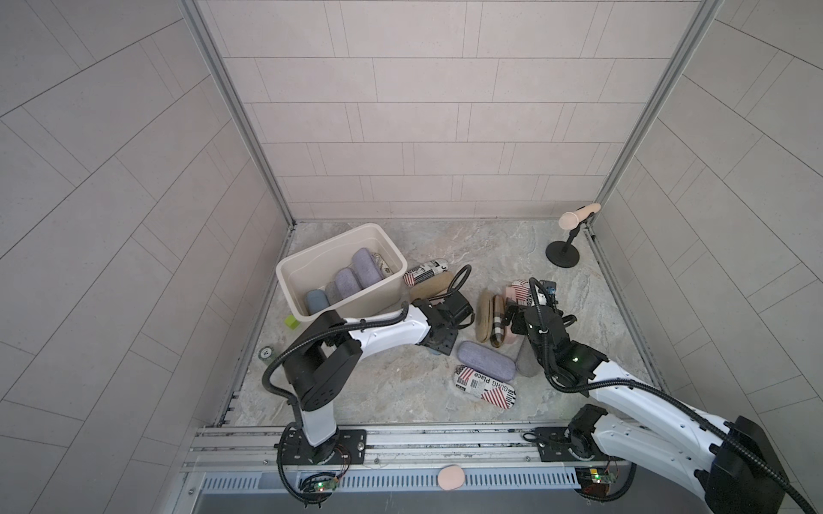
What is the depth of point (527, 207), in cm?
123.1
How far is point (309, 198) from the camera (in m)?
1.180
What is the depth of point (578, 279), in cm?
105.1
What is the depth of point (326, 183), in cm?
112.3
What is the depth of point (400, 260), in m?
0.893
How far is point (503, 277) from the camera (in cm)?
106.3
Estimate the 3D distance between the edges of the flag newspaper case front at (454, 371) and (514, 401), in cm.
16.3
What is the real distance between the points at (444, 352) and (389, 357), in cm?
18.7
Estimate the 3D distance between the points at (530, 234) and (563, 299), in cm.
28.3
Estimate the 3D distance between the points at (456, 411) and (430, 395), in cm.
7.6
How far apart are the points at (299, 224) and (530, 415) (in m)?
0.999
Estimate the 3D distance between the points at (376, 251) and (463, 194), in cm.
39.5
